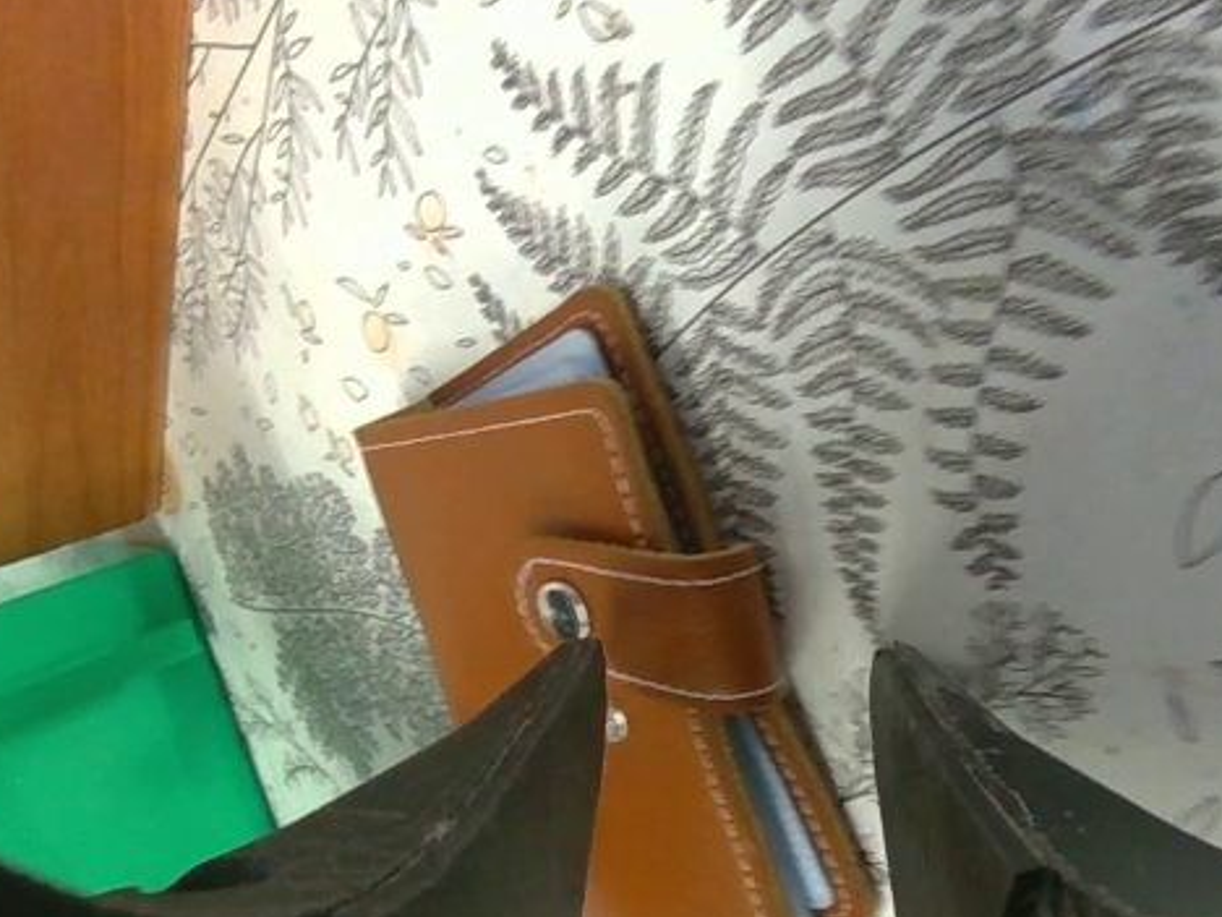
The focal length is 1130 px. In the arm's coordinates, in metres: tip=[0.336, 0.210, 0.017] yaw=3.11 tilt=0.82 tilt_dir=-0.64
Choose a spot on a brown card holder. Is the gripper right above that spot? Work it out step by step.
Brown card holder: pixel (552, 534)
Spot straight below the gripper: (752, 657)
Offset right in the image: about -0.036 m
Offset up in the image: about 0.008 m
Image right, in the arm's axes = (cos(yaw), sin(yaw)) = (cos(3.11), sin(3.11)) = (-1.000, 0.032)
Image up, in the arm's axes = (-sin(yaw), cos(yaw)) = (-0.032, -1.000)
Move = offset right * image right + offset up * image up = -0.036 * (-1.000, 0.032) + 0.008 * (-0.032, -1.000) = (0.036, -0.009) m
Goal = tip + move = (0.336, 0.210) + (0.036, -0.009) = (0.372, 0.201) m
Distance to move = sqrt(0.036^2 + (-0.009)^2) = 0.037 m
Lined up (within 0.02 m)? 0.037 >= 0.02, so no
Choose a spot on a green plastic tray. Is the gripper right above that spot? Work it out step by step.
Green plastic tray: pixel (22, 672)
Spot straight below the gripper: (752, 657)
Offset right in the image: about -0.227 m
Offset up in the image: about -0.080 m
Image right, in the arm's axes = (cos(yaw), sin(yaw)) = (cos(3.11), sin(3.11)) = (-1.000, 0.032)
Image up, in the arm's axes = (-sin(yaw), cos(yaw)) = (-0.032, -1.000)
Move = offset right * image right + offset up * image up = -0.227 * (-1.000, 0.032) + (-0.080) * (-0.032, -1.000) = (0.230, 0.073) m
Goal = tip + move = (0.336, 0.210) + (0.230, 0.073) = (0.566, 0.283) m
Distance to move = sqrt(0.230^2 + 0.073^2) = 0.241 m
Lined up (within 0.02 m)? 0.241 >= 0.02, so no
